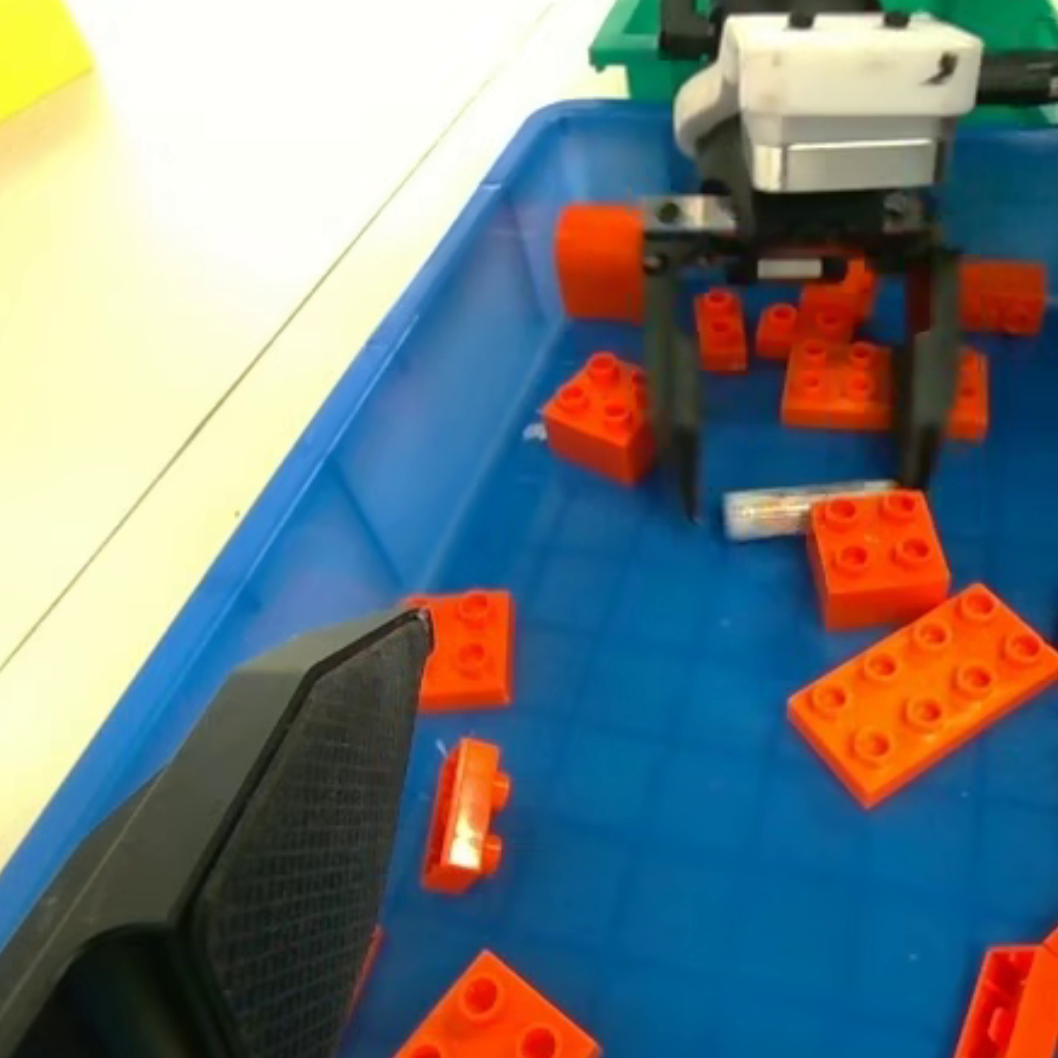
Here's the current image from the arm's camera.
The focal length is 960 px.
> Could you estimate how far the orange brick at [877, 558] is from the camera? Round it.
24cm
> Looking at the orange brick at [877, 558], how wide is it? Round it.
3cm
